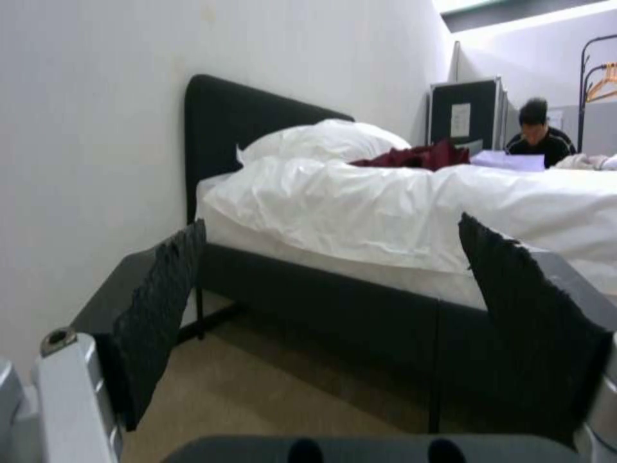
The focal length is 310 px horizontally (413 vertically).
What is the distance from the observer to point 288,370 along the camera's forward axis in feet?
3.64

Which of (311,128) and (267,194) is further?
(311,128)

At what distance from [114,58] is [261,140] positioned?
550 millimetres

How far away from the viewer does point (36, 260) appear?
0.88 m

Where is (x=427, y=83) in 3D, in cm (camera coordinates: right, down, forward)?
(144.2, -137.9, 383.3)

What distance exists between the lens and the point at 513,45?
4.51 m

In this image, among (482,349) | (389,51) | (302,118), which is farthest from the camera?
(389,51)

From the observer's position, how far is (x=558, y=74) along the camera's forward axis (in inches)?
164.83

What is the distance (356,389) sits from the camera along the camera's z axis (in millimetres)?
1016

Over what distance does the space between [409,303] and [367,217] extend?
0.19m

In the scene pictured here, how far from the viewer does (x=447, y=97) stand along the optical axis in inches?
149.03

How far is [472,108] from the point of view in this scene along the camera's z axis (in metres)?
3.60

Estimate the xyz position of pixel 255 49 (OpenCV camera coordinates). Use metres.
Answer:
(-0.257, -0.651, 1.480)

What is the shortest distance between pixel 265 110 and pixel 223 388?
94.9cm

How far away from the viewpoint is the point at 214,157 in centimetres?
128.4

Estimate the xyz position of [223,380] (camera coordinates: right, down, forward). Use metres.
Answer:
(-0.292, 0.375, 1.059)

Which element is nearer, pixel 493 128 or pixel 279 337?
pixel 279 337

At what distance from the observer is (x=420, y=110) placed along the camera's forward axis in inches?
145.49

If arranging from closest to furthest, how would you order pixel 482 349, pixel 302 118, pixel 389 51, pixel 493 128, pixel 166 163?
pixel 482 349 < pixel 166 163 < pixel 302 118 < pixel 389 51 < pixel 493 128

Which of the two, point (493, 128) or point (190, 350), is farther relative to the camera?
point (493, 128)

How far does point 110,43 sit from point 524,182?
118.1 centimetres

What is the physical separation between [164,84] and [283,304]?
0.74 m

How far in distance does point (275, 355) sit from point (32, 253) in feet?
2.57
